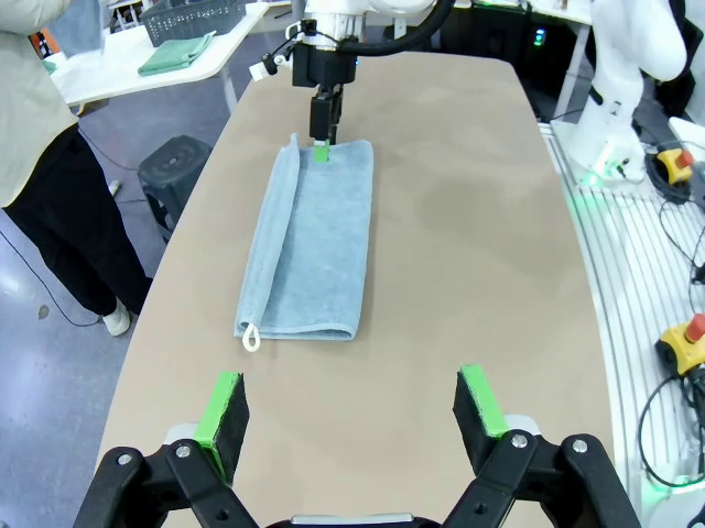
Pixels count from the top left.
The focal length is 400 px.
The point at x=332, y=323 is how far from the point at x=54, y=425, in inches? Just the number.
60.8
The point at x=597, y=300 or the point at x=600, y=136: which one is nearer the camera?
point at x=597, y=300
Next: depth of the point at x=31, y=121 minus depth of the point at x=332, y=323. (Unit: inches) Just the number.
6.4
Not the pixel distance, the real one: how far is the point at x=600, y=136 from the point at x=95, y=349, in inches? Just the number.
73.8
